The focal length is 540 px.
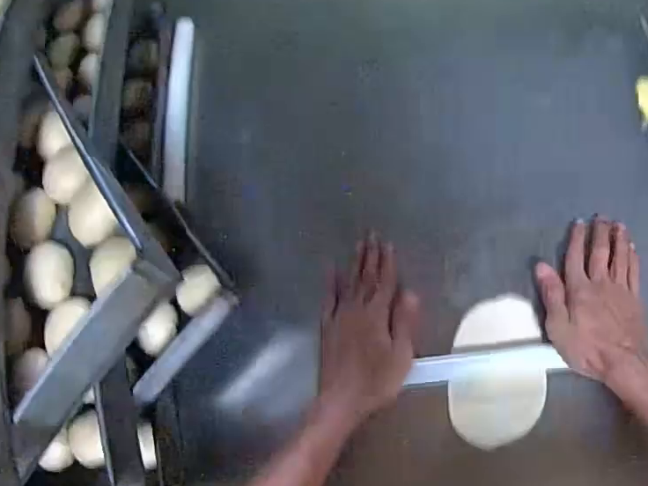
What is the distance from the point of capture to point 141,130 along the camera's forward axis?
594 millimetres

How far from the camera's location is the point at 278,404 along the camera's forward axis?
53.3 cm

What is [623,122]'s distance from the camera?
1.668ft

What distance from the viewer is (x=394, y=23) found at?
2.100 ft

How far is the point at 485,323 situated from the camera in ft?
1.556

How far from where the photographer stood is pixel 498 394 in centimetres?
44.3

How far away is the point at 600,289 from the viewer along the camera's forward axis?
0.424m

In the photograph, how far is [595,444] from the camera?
41.2 cm

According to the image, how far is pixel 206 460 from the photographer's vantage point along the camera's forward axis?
0.529m
